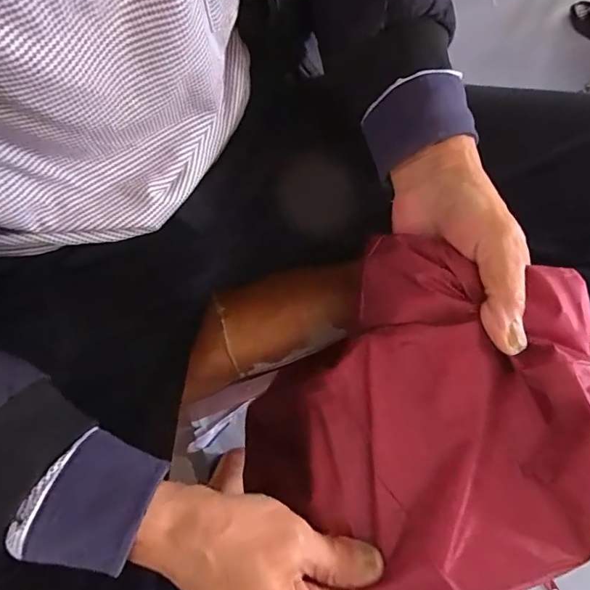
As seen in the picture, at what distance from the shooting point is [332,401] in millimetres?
304

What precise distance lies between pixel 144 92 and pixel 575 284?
27.2 centimetres

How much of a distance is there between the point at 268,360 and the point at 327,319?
7.3cm

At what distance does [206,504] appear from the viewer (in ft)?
0.827

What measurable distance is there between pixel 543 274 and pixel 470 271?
42 mm

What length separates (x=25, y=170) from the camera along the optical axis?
27.5cm

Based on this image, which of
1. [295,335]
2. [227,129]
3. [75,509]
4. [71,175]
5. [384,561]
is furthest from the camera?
[295,335]

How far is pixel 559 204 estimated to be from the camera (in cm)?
41.0

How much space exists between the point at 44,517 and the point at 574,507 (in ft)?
0.920

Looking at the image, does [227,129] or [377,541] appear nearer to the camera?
[377,541]

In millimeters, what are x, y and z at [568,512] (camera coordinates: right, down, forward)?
(154, 122, 250)

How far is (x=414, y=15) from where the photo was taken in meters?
0.310

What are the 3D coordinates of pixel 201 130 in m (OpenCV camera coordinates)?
(-0.063, -0.112, 0.313)

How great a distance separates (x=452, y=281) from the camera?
0.270 meters

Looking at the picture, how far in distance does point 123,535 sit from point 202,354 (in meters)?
0.241

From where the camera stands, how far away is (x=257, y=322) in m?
0.474

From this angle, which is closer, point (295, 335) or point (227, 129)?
point (227, 129)

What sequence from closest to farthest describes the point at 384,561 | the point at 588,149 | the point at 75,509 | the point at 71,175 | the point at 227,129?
the point at 75,509
the point at 384,561
the point at 71,175
the point at 227,129
the point at 588,149

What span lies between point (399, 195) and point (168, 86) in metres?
0.164

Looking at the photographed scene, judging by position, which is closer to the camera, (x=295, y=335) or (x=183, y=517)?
(x=183, y=517)

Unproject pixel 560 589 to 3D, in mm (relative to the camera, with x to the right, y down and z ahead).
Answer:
(403, 446, 678)

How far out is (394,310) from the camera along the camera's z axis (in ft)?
0.944

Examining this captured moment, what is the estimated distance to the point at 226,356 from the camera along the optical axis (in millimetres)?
471
